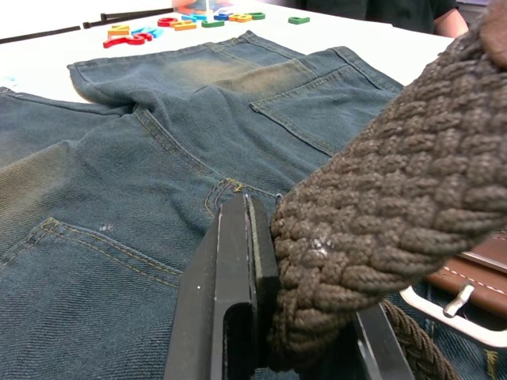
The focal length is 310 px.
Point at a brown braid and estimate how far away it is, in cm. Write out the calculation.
Position in the image: (379, 199)
Edge pixels: (355, 138), (461, 252)
Apparent size = sqrt((461 - 355)^2 + (252 - 138)^2) = 156 px
Real size ≈ 2.9 cm
Depth = focal length * real size / apparent size = 310 * 2.9 / 156 = 5.8 cm
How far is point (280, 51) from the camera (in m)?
0.459
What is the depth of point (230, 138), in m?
0.259
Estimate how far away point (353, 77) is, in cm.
36.7
